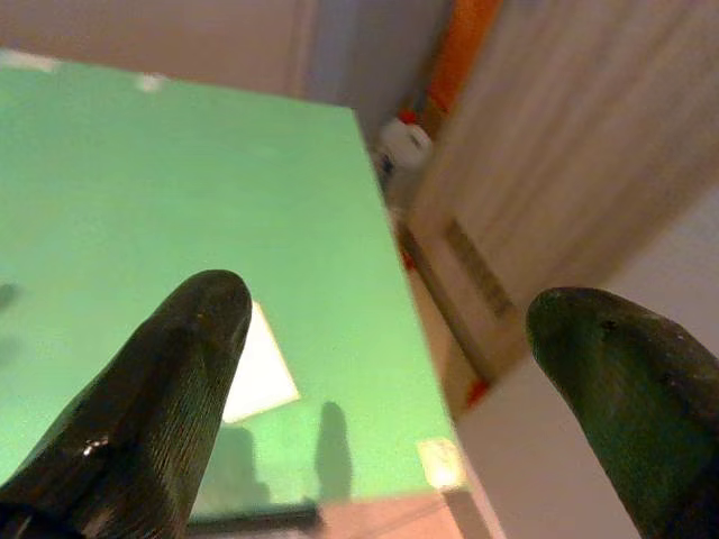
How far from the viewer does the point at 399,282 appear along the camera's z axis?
386mm

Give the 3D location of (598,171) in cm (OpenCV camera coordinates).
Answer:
(34.5, -14.0, 64.7)

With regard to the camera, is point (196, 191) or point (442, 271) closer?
point (196, 191)

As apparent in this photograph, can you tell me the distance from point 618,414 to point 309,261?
0.314 meters

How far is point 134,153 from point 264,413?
0.276 meters

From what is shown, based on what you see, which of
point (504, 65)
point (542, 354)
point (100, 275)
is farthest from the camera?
point (504, 65)

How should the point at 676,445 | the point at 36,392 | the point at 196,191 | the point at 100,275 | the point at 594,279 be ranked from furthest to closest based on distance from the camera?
the point at 594,279
the point at 196,191
the point at 100,275
the point at 36,392
the point at 676,445

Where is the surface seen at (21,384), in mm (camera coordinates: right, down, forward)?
(-191, 66, 258)

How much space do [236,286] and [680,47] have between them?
2.177 ft

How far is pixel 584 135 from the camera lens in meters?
0.656

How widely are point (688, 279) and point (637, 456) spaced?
19.30 inches

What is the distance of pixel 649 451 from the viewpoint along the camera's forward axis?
69 mm

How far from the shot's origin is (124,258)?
33.0cm

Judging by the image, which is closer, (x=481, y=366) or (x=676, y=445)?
(x=676, y=445)

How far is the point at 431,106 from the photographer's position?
3.404 ft

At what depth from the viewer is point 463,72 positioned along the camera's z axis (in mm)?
924

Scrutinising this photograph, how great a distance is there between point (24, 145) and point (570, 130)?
0.679 m

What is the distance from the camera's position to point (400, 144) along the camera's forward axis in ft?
3.367

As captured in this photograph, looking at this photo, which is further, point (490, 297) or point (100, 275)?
point (490, 297)

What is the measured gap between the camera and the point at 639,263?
1.662 feet

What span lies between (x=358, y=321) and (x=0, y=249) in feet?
0.833

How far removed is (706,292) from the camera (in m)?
0.450

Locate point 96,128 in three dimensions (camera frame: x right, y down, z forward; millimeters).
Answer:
(-246, -132, 423)
